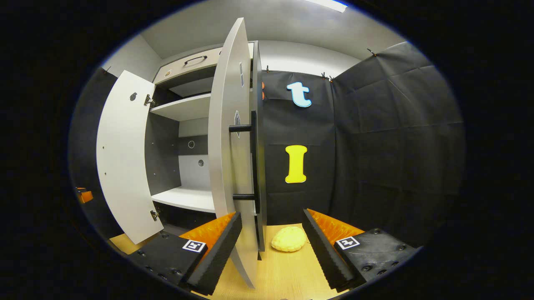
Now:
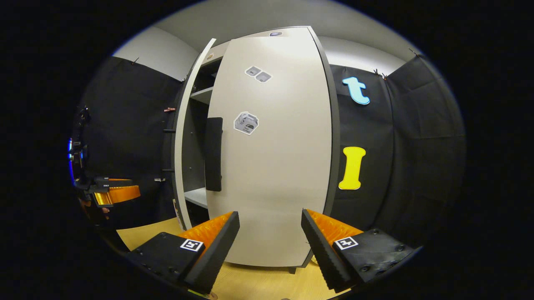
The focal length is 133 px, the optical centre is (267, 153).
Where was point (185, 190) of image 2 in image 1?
[152, 193]
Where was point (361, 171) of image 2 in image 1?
[304, 166]
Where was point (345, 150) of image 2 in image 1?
[287, 148]
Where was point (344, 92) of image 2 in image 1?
[287, 97]
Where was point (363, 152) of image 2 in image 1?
[304, 149]
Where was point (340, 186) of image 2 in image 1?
[287, 181]
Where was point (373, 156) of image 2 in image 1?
[315, 152]
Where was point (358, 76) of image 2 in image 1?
[303, 81]
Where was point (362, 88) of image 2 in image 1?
[305, 92]
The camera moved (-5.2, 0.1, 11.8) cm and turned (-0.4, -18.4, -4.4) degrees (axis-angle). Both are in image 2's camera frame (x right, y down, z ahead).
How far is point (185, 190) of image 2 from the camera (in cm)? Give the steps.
Match in image 1: (152, 193)
Lens distortion: too large to triangulate
Depth ~ 43.5 cm
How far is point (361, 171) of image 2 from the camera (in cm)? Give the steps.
Match in image 1: (304, 166)
Lens distortion: too large to triangulate
Depth ~ 69.8 cm
